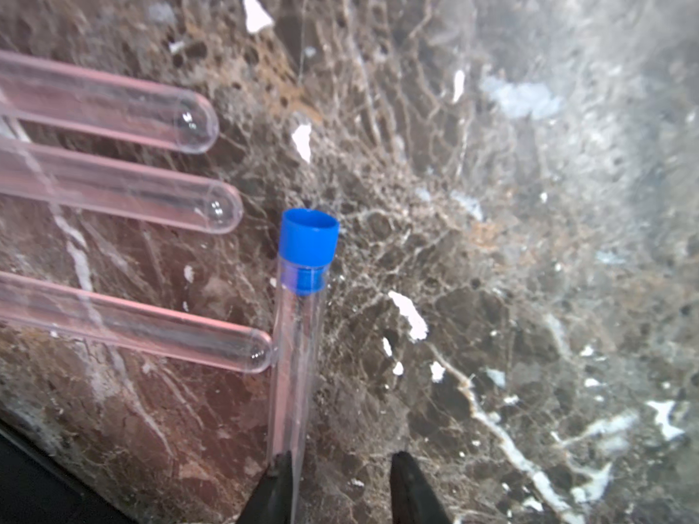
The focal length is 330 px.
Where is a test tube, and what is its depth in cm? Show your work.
Position in the image: (91, 103)
Endpoints: (40, 122), (53, 61)
Apparent size = sqrt((53 - 40)**2 + (122 - 61)**2) = 62 px
Actual size ~ 1.6 cm
Depth = focal length * actual size / apparent size = 330 * 1.6 / 62 = 8.5 cm
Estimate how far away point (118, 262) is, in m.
0.109
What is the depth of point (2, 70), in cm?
8.9
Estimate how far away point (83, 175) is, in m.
0.097
